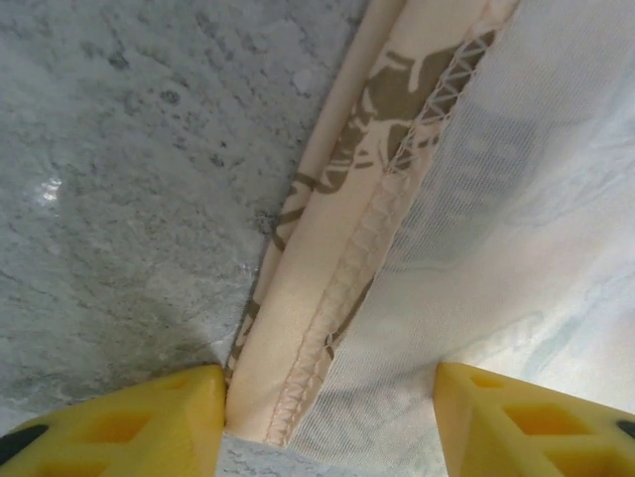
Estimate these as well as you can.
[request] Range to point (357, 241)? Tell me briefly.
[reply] It's about 3.1 inches away.
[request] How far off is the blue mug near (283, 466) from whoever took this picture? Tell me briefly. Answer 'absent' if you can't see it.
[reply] absent
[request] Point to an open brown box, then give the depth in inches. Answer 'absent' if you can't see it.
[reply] absent
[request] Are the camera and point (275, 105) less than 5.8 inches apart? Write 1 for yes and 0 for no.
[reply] 1
